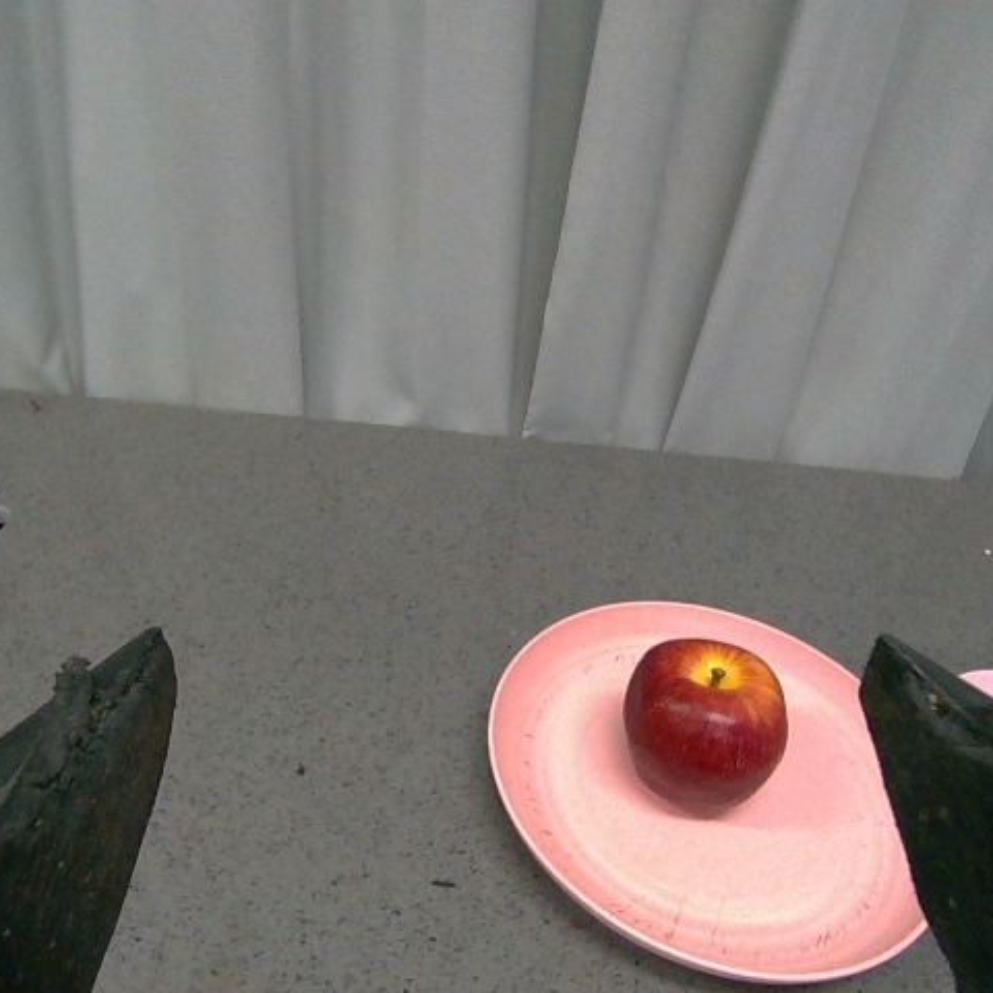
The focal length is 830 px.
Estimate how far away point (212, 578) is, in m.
0.56
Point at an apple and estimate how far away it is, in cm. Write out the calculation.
Pixel: (706, 702)
Endpoints: (705, 640), (705, 814)
Span in the image = 814 - 640 = 174 px
Real span ≈ 8.3 cm
Distance = focal length * real span / span in the image = 830 * 8.3 / 174 = 39.6 cm
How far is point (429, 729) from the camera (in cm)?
45.5
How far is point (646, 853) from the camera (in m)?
0.39
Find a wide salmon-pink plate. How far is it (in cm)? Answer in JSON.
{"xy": [789, 888], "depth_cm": 38.0}
